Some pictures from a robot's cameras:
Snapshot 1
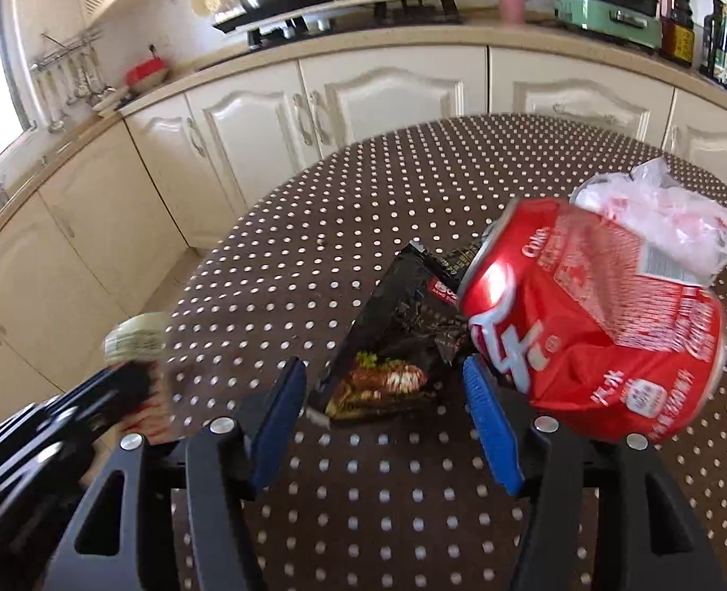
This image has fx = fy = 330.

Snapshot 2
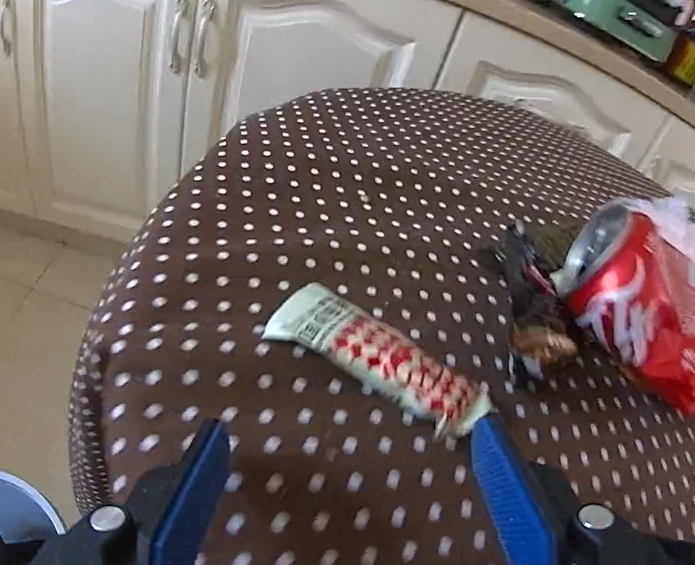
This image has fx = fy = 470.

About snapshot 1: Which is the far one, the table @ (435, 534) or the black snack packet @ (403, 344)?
The black snack packet

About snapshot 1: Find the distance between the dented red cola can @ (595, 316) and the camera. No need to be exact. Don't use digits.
Nine centimetres

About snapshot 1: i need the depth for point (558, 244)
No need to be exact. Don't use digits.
Nine centimetres

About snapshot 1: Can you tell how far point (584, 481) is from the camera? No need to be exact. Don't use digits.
Six centimetres

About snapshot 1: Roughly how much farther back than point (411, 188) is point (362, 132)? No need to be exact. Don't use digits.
Forty-seven centimetres

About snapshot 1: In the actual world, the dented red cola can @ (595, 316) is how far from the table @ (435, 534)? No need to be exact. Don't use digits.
Nine centimetres

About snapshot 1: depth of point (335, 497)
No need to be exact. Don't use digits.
Eleven centimetres

